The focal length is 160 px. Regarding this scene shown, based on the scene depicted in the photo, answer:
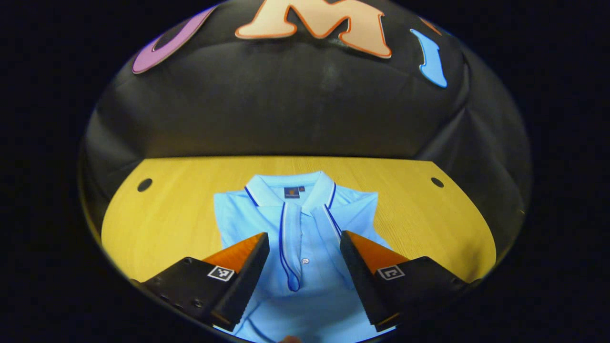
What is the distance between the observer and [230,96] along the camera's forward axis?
23.5cm

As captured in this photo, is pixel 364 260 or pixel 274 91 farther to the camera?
pixel 274 91

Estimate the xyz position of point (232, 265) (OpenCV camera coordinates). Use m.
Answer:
(-0.050, 0.072, 0.079)

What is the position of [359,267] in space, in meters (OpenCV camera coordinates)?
(0.039, 0.076, 0.083)

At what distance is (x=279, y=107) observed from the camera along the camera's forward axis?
10.61 inches

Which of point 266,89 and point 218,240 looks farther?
point 266,89

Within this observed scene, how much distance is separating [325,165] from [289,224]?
193 millimetres

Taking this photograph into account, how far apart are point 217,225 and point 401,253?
281 mm

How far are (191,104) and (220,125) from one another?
0.303 feet

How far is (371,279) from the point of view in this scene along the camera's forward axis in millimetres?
63

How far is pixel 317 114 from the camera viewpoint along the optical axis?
0.290m

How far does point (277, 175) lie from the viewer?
0.302m

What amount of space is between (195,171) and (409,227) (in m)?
0.452

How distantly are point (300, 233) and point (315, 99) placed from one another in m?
0.267

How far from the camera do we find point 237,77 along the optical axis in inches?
8.20

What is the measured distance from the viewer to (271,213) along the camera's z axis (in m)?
0.218

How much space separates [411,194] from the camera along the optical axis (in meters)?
0.274

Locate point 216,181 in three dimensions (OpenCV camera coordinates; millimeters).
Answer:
(-175, 18, 268)

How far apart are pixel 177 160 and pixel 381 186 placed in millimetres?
512

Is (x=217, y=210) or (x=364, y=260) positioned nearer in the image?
(x=364, y=260)

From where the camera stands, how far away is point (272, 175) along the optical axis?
0.303 meters

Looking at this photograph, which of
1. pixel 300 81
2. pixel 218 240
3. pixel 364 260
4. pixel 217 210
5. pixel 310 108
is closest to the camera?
pixel 364 260

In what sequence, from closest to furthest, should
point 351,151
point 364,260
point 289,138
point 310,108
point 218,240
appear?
1. point 364,260
2. point 218,240
3. point 310,108
4. point 289,138
5. point 351,151
